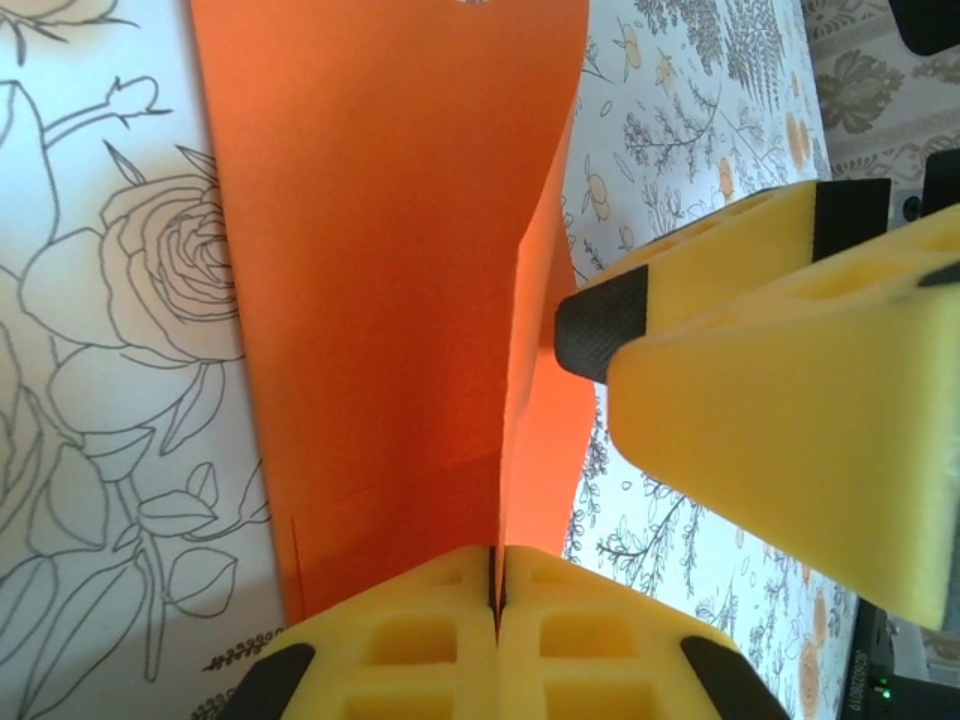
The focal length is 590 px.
What about the orange sheet at (392, 134), within 0.098 meters of the jaw tips? Write 1 for yes and 0 for no.
Answer:
1
